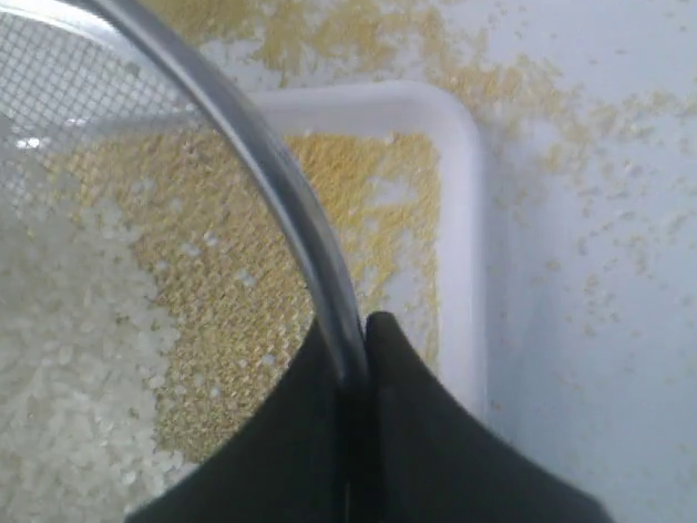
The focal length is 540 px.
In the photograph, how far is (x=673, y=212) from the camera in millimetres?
201

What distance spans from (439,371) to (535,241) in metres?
0.062

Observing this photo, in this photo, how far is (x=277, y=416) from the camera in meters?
0.084

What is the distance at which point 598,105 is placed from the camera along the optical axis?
0.661ft

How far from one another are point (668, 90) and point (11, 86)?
0.678 ft

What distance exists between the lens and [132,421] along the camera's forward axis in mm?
131

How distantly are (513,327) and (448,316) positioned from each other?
25 millimetres

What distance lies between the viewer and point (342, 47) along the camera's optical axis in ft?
0.689

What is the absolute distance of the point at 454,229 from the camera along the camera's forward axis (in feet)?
0.693

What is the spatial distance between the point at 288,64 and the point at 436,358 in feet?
0.421

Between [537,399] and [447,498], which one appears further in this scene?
[537,399]

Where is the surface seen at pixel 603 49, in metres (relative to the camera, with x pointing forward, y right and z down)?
(0.200, 0.093, -0.078)

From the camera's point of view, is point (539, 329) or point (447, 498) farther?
point (539, 329)

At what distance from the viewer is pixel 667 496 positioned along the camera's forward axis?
208 millimetres

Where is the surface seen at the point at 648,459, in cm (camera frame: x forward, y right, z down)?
(20.8, 11.1, 7.3)

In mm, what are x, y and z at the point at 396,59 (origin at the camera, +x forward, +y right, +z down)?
(207, 18, -78)

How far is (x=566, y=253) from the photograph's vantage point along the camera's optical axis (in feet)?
0.679

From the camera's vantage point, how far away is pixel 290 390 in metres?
0.093

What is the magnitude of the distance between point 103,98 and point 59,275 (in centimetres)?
4.2

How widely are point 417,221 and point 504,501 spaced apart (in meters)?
0.151
